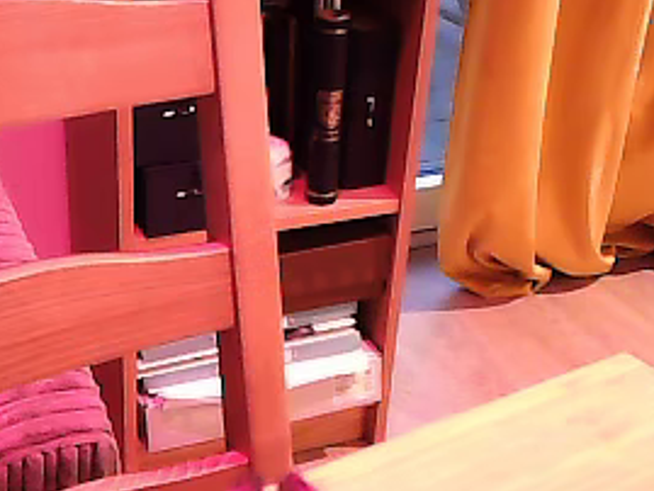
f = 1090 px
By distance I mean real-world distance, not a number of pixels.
Please give distance of the point at x=317, y=98 from the point at x=324, y=190.
Approximately 0.13 m.

How far is the point at x=540, y=76 from me, looking through this camera?
1.71 m from the camera.

So how far away from us is the point at x=460, y=458 in this picture?
Estimated at 0.46 m.

farther from camera: the point at x=545, y=217 or the point at x=324, y=190?
The point at x=545, y=217 is further away.

